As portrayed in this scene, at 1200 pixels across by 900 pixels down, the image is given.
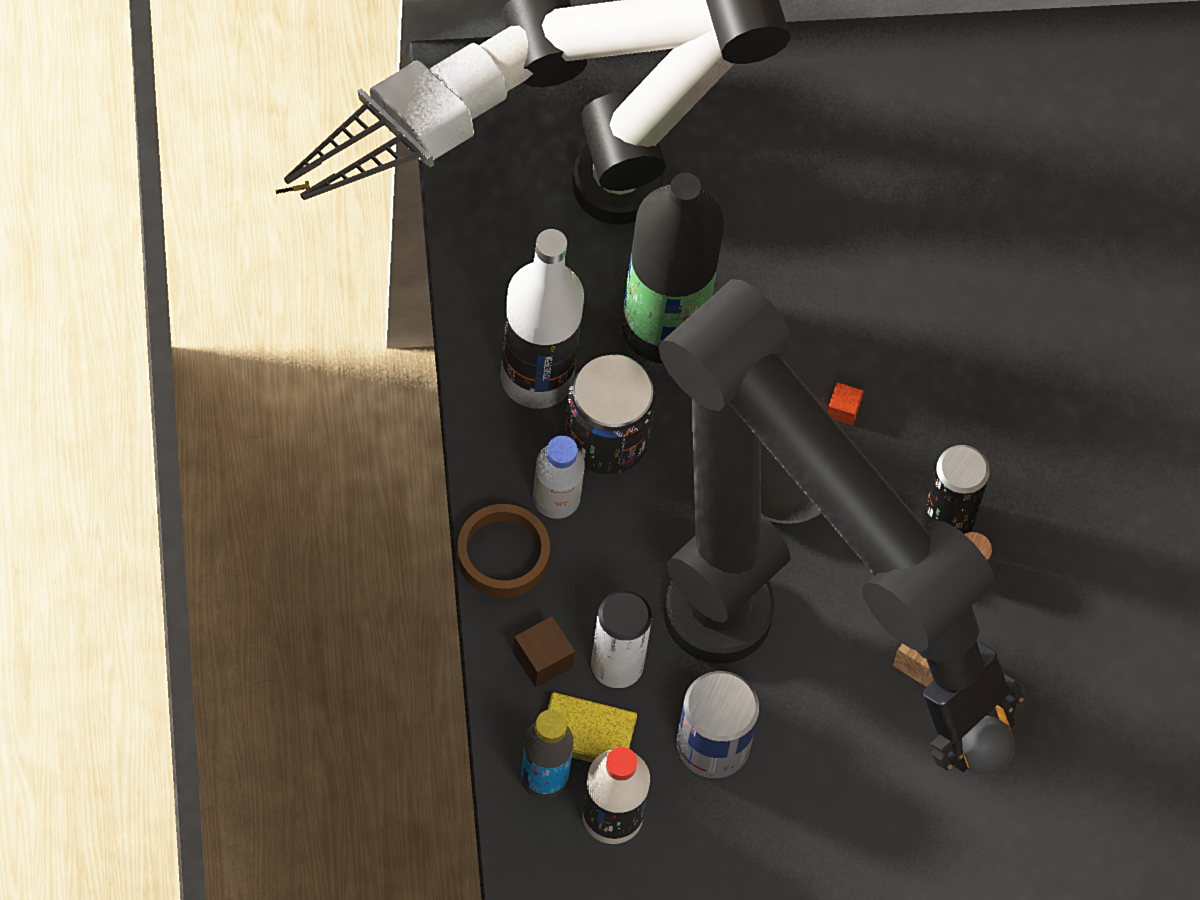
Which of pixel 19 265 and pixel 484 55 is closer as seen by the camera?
pixel 484 55

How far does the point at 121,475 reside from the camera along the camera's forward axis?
5973mm

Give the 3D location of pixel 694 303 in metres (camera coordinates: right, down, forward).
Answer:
(0.096, -0.148, 5.127)

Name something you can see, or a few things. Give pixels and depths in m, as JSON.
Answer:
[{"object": "ball", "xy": [988, 746], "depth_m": 4.799}]

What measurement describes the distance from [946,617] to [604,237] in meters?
0.821

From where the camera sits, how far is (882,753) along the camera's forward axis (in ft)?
16.650

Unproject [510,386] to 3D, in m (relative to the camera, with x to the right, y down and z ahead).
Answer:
(-0.092, -0.065, 5.194)

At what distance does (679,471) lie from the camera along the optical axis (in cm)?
519.1

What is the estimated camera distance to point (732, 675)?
498.2 cm

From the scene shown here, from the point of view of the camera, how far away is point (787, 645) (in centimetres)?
511.8

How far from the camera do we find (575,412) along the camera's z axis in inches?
200.96

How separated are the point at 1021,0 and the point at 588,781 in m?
1.048

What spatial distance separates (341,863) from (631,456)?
0.850 metres

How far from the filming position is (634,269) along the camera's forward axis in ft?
16.757

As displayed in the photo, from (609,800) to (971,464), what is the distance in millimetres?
508

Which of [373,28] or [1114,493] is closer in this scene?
[1114,493]

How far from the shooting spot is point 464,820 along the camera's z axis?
229.03 inches
